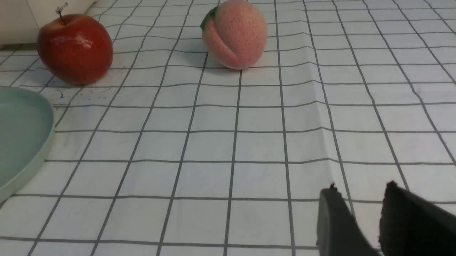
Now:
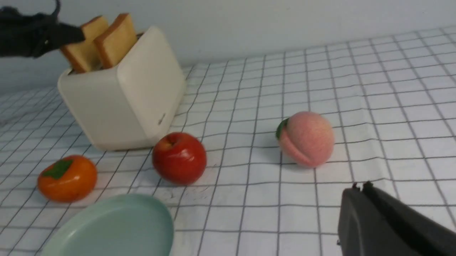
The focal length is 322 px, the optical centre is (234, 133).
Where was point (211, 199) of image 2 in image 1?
[111, 100]
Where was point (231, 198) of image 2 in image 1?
[137, 99]
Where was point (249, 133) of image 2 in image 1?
[173, 37]
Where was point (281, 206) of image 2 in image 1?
[197, 107]
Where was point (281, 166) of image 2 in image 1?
[204, 70]
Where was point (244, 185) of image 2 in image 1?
[156, 86]
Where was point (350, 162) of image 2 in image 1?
[281, 68]
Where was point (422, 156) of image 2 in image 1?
[355, 63]
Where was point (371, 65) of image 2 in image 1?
out of view
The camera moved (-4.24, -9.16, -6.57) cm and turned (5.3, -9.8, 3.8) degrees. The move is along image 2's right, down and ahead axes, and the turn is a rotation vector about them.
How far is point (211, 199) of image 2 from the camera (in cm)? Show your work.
Same point in image 1: (111, 100)
Lens distortion: small
Without the rotation = (111, 100) rotated by (-5.3, 9.8, -3.8) degrees = (170, 137)
Parallax in y = 137 - 199 = -62 px
Pixels from centre = 137 - 133 = 4 px
Depth = (focal length × move down - pixels from centre × move ahead) / parallax = (322 × (-9.16) - 4 × (-6.57)) / (-62) = (-2949.52 - (-26.28)) / (-62) = -2923.24 / (-62) = 47.1 cm
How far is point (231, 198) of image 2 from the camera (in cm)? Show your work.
Same point in image 1: (137, 99)
Lens distortion: small
Without the rotation = (137, 99) rotated by (-5.3, 9.8, -3.8) degrees = (194, 134)
Parallax in y = 134 - 198 = -64 px
Pixels from centre = 134 - 133 = 1 px
Depth = (focal length × move down - pixels from centre × move ahead) / parallax = (322 × (-9.16) - 1 × (-6.57)) / (-64) = (-2949.52 - (-6.57)) / (-64) = -2942.95 / (-64) = 46.0 cm
